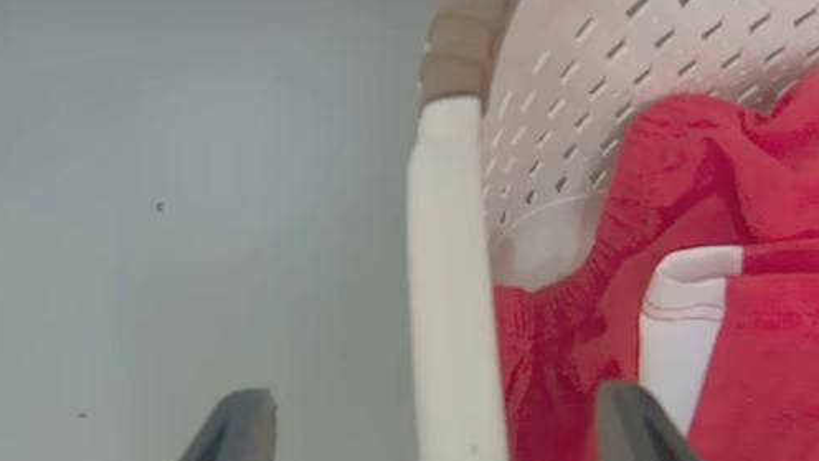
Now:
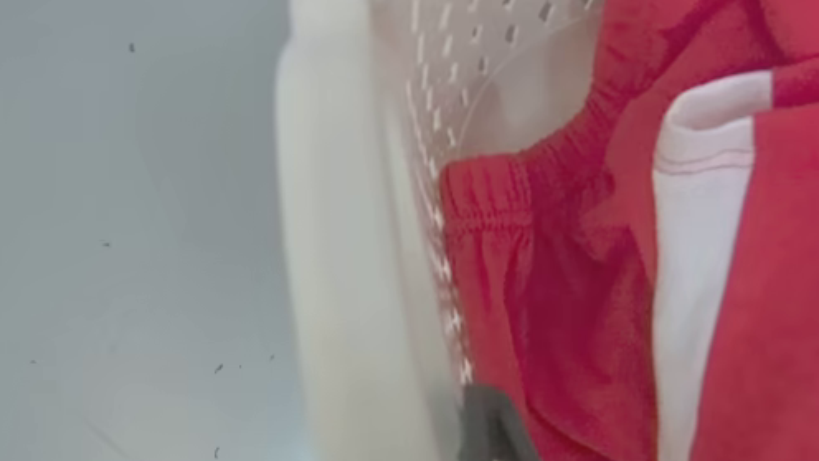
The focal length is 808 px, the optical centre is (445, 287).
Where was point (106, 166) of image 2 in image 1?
[95, 327]
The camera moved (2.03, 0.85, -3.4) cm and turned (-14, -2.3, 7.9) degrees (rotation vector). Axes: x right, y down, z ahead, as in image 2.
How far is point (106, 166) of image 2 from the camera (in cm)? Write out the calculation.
Same point in image 1: (95, 327)
Lens distortion: small
With the camera's turn undone = (95, 327) rotated by (14, 2.3, -7.9) degrees = (125, 175)
Shift in x = 125 - 106 = 19 px
Pixels from centre = 125 - 445 = -320 px
Depth = (focal length * move right - pixels from centre * move ahead) / shift = (808 * 2.03 - (-320) * (-3.4)) / 19 = (1640.24 - 1088) / 19 = 552.24 / 19 = 29.1 cm
